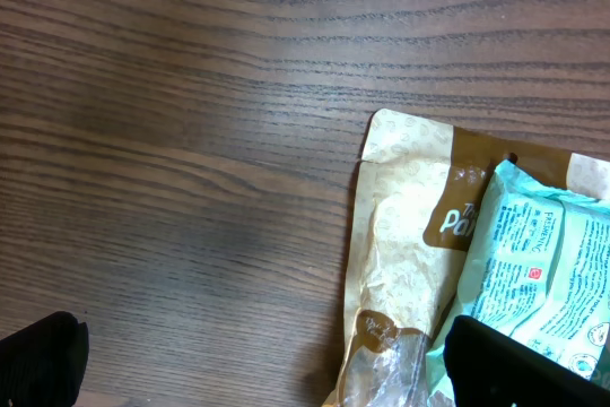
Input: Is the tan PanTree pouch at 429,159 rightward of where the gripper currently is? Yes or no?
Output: yes
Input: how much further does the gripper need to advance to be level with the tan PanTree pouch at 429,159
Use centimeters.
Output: The tan PanTree pouch at 429,159: 10.8 centimeters.
